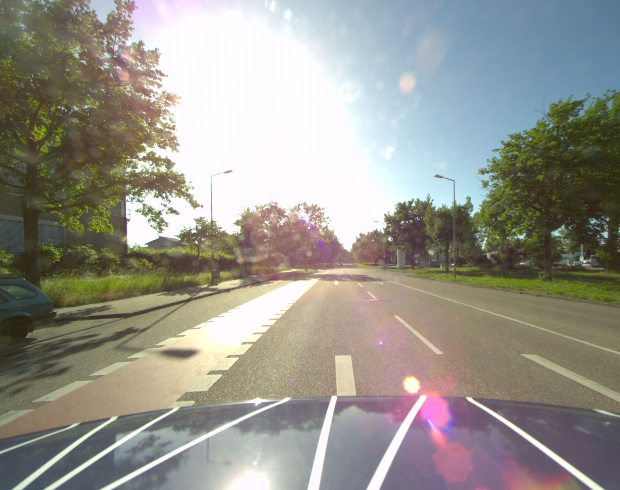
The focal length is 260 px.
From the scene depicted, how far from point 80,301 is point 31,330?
530cm

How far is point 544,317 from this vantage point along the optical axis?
721 cm

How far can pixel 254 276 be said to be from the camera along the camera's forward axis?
30397 mm

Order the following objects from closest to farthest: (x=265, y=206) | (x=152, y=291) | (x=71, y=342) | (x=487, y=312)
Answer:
1. (x=71, y=342)
2. (x=487, y=312)
3. (x=152, y=291)
4. (x=265, y=206)

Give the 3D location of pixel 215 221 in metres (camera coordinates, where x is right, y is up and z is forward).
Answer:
(-7.75, 1.87, 23.15)

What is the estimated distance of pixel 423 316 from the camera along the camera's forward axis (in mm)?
7452

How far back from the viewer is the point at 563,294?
10.6 m

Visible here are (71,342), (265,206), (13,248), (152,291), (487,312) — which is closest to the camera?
(71,342)

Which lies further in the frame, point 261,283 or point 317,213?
point 317,213

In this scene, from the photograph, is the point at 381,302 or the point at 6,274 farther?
the point at 6,274

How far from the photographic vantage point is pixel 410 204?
1419 inches

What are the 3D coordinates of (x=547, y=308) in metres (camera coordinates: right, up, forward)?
(8.66, -2.30, 8.61)

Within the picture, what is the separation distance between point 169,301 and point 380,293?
9.80 m

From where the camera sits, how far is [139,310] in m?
10.1

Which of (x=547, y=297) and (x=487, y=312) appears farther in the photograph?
(x=547, y=297)

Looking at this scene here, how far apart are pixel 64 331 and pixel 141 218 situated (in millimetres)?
10070

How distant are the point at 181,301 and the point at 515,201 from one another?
55.2 feet

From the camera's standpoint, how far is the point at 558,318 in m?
7.01

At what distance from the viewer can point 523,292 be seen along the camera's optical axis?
1238 centimetres

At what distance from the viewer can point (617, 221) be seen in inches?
435

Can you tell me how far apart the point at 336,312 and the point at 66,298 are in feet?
33.3

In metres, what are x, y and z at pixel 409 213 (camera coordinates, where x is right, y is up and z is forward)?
(14.40, 4.37, 36.60)

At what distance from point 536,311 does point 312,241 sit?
103 feet
